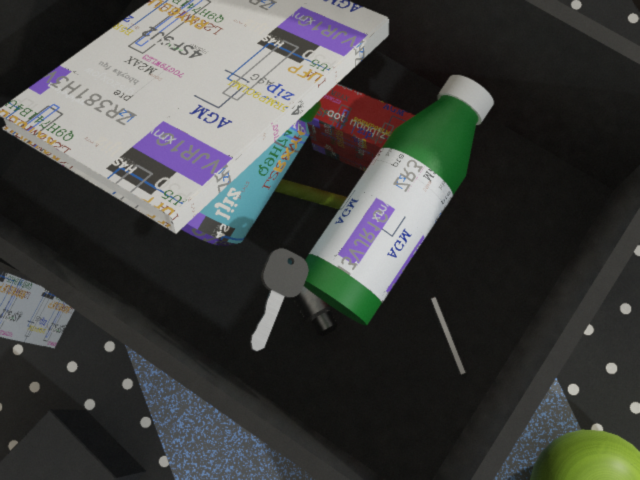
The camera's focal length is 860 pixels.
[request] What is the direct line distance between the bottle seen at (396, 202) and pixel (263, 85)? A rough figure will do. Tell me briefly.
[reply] Close to 95 millimetres.
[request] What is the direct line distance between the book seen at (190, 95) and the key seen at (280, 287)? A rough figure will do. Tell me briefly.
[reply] Close to 110 millimetres.
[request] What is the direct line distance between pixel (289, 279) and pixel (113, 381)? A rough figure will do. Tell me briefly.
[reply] Close to 188 millimetres.
